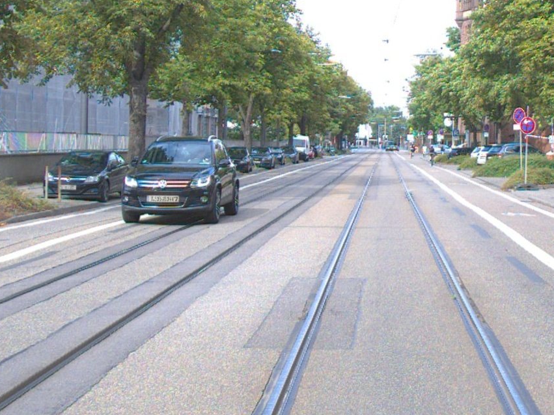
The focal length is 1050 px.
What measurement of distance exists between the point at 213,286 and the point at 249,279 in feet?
1.82

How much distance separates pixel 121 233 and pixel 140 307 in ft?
27.5

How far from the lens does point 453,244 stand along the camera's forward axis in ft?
53.9

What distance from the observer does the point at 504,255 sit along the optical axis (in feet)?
49.4

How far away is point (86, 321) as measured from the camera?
9239 millimetres

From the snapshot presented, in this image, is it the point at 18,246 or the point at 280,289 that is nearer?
the point at 280,289

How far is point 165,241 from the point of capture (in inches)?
665

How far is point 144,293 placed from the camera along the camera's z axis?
11.0 meters

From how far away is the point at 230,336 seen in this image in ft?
27.6

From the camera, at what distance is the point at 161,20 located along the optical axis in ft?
121

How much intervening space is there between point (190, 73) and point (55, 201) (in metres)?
18.4

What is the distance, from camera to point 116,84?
1618 inches

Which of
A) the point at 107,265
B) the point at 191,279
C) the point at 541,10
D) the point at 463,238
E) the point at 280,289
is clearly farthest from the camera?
the point at 541,10

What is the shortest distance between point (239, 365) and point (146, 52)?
101 ft

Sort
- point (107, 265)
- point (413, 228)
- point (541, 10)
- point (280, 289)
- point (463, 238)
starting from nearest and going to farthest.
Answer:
1. point (280, 289)
2. point (107, 265)
3. point (463, 238)
4. point (413, 228)
5. point (541, 10)

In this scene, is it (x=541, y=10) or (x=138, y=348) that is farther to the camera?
(x=541, y=10)

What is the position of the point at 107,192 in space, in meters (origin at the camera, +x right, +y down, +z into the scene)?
(-4.75, -0.42, 30.24)

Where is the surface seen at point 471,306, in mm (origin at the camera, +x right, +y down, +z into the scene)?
(1889, 920, 10168)

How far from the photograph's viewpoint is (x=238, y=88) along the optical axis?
182 ft

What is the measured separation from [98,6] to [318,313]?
24231mm

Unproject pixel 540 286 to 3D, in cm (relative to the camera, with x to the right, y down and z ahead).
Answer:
(292, 84, 1151)

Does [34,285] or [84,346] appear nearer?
[84,346]

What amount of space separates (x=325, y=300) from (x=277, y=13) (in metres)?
54.7
